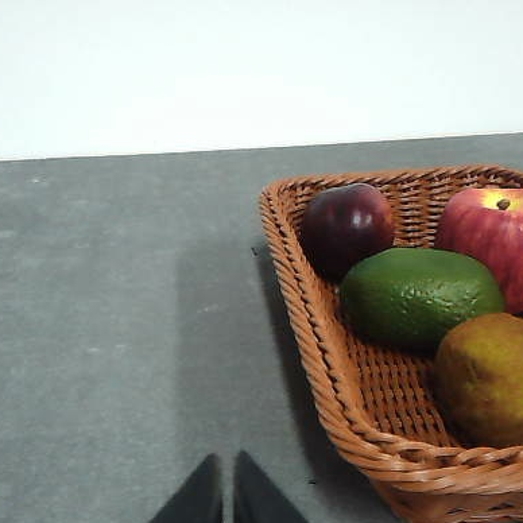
(1) To swap the places of the green fruit at column 405, row 295 and the apple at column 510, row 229, which way in the image must the apple move, right or left?
[A] right
[B] left
Solution: [B]
(2) If the wrist camera were aimed at the apple, which way should it pan to aim at the green fruit at column 405, row 295, left or right?
[A] right
[B] left
Solution: [B]
(3) Which half of the frame is the better place to drop a tool that must not touch the part of the wicker basket at column 475, row 481, left or right?
[A] left
[B] right
Solution: [A]
